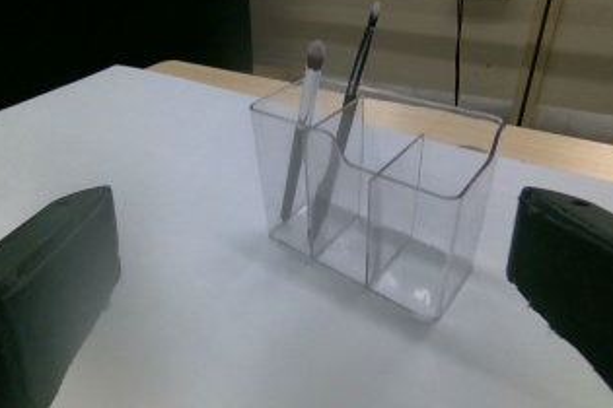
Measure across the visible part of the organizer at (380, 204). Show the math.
Real size ≈ 11.0 cm
Edges: (342, 270), (384, 92)
Apparent size = √((384 - 342)² + (270 - 92)²) = 183 px
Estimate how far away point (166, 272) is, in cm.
28.2
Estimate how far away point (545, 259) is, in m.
0.081
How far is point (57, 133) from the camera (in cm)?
48.1
